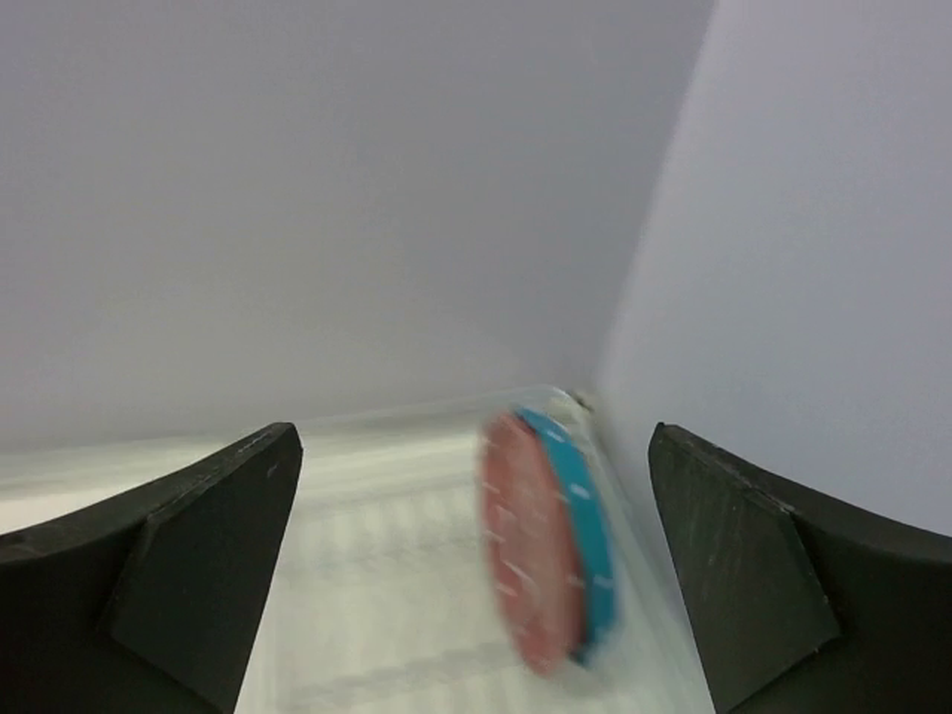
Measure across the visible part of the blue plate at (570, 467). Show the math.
True size ≈ 14.3 cm
Opposite edges: (548, 417), (600, 640)
Size in the image = √((600 − 548)² + (640 − 417)²) = 229 px
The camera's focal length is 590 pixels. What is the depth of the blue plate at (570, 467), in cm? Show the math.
Distance from the camera = focal length × true size ÷ size in the image = 590 × 14.3 ÷ 229 = 36.8 cm
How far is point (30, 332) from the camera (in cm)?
47.0
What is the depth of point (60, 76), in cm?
34.1
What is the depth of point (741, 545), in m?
0.096
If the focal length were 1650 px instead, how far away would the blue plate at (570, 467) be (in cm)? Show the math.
Distance from the camera = focal length × true size ÷ size in the image = 1650 × 14.3 ÷ 229 = 103.0 cm
